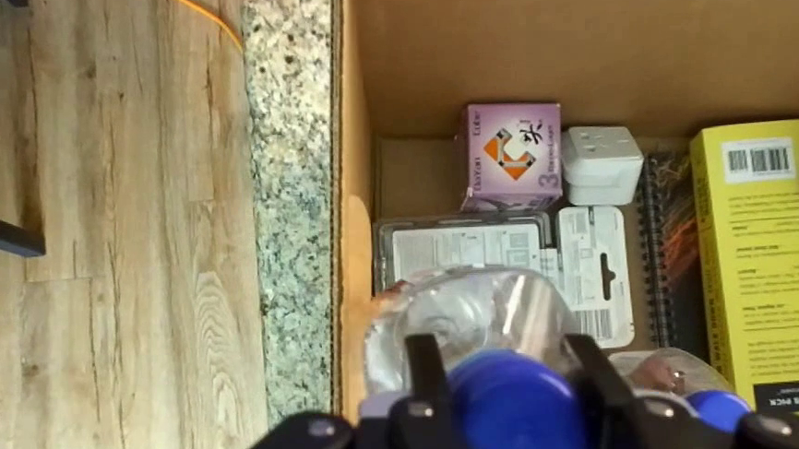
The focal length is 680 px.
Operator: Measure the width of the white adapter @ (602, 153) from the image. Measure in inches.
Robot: 2.0
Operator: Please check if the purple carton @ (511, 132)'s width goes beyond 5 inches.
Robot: Nope
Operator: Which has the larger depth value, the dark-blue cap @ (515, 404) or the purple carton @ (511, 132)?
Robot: purple carton
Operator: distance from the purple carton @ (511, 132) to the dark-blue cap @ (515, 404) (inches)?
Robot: 13.0
